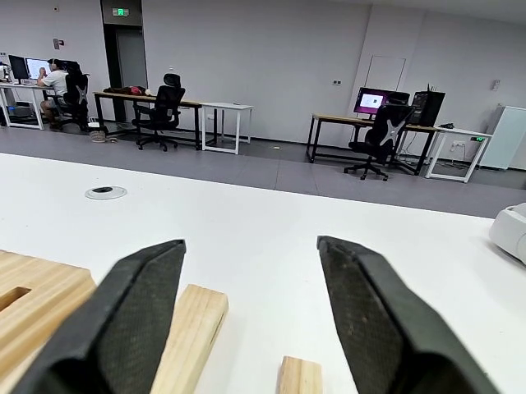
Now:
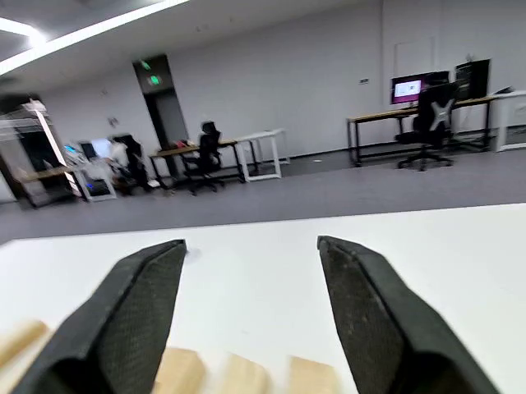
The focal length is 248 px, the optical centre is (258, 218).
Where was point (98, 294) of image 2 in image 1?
on the gripper
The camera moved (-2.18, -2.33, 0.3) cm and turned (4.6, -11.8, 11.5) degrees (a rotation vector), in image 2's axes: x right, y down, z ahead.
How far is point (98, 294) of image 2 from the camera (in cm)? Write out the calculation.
In image 1: it moves with the camera, so can't triangulate
Depth by eye ≈ 6.0 cm
